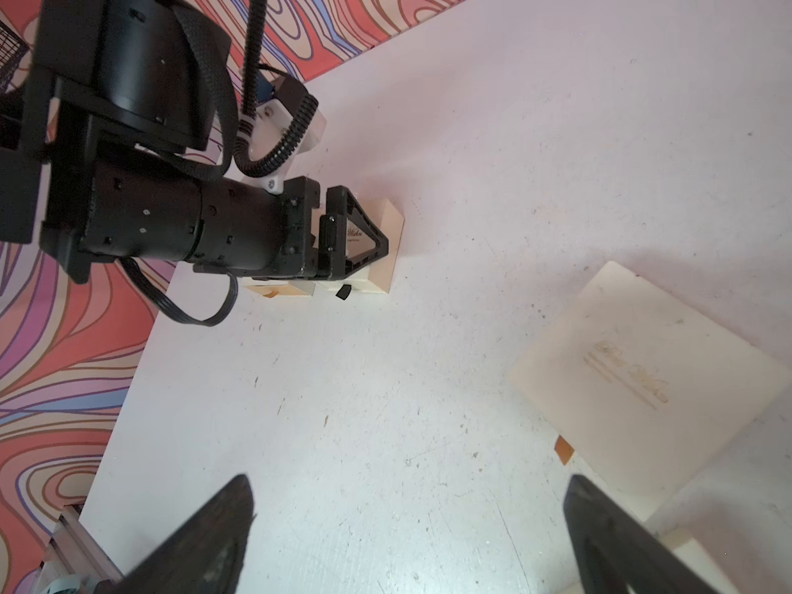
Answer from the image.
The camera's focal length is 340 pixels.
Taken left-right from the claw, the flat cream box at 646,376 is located 0.12 metres right.
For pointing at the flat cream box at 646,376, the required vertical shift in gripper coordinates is down.
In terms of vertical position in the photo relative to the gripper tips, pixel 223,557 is further down.
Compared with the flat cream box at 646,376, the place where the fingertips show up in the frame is lower.
